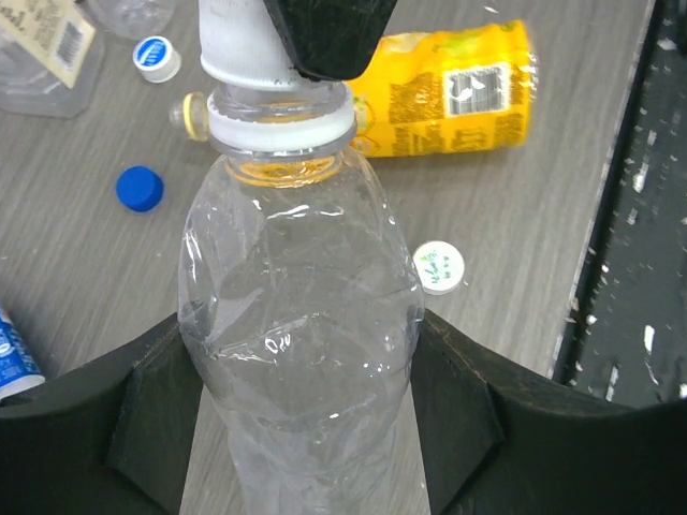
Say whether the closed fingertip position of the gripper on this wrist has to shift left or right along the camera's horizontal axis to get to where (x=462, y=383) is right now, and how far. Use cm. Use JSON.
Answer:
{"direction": "right", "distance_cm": 3.6}

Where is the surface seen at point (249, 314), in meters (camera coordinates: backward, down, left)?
(-0.103, 0.013, 0.021)

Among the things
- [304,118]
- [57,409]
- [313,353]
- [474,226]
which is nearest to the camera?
[57,409]

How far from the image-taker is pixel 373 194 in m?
0.111

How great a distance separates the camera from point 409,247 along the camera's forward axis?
288 millimetres

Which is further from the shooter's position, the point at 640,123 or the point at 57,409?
the point at 640,123

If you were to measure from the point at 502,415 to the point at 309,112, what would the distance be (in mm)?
63

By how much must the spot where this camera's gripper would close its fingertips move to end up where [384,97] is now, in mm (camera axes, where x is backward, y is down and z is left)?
(-103, -105, -35)

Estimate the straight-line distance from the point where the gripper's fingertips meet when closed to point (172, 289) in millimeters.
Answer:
178

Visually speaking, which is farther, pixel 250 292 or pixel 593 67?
pixel 593 67

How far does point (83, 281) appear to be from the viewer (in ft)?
0.999

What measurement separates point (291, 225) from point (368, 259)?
2.1 centimetres

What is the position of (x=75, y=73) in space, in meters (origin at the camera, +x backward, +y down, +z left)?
(-0.320, -0.133, 0.193)

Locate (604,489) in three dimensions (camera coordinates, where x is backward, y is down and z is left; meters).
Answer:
(-0.055, 0.027, -0.030)

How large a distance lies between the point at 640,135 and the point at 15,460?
339 mm

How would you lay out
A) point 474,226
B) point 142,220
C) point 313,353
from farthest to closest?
point 142,220, point 474,226, point 313,353

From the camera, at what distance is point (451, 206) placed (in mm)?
292

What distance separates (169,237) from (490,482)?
0.895ft

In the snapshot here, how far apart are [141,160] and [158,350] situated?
0.861 feet

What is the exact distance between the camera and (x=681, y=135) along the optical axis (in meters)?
0.288

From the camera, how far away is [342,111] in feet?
0.302

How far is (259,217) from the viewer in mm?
98

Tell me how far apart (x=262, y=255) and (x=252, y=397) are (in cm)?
3.6

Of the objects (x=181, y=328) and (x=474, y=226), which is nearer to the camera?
(x=181, y=328)

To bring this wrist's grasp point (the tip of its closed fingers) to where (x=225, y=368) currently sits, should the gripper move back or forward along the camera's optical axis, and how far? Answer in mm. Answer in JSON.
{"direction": "back", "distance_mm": 41}

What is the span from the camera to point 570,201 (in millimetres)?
286

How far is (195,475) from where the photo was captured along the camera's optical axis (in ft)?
0.872
